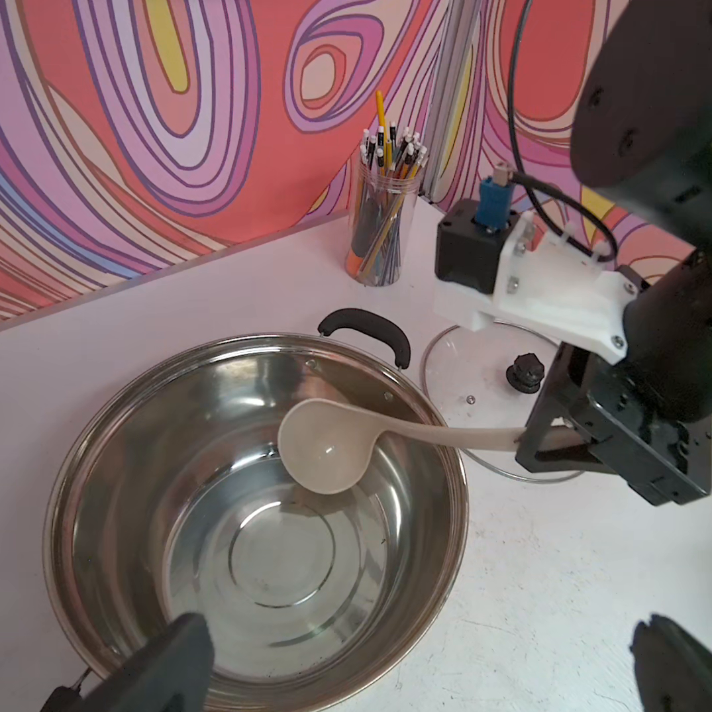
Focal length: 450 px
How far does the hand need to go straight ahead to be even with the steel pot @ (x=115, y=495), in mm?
176 mm
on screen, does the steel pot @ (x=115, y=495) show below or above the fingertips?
above
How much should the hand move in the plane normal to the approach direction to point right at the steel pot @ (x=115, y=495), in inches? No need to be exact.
left 8 in, down 4 in
